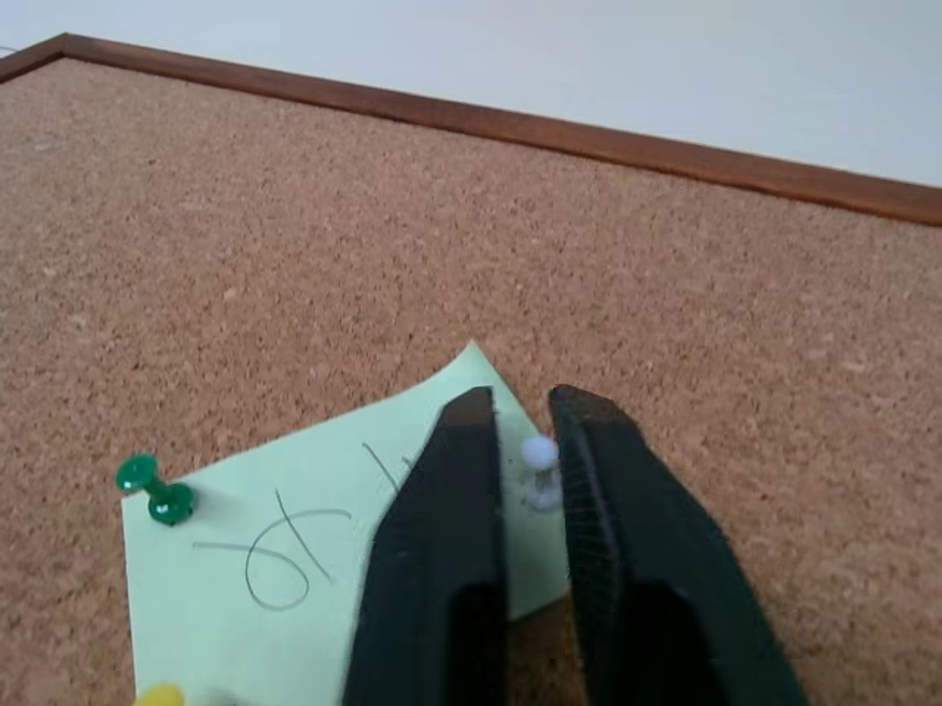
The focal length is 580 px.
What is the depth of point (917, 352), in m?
0.12
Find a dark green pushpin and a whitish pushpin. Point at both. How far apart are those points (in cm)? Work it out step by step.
Dark green pushpin: at (155, 493), depth ≈ 9.8 cm
Whitish pushpin: at (539, 458), depth ≈ 10.5 cm
Difference in the image plane ≈ 6.7 cm
Depth difference = 10.5 - 9.8 = 0.7 cm
Total distance = √(difference in the image plane² + depth difference²) = √(6.7² + 0.7²) = 6.7 cm
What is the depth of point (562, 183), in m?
0.17
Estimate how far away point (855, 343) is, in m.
0.13
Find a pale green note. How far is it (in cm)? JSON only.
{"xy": [295, 589], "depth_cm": 9.4}
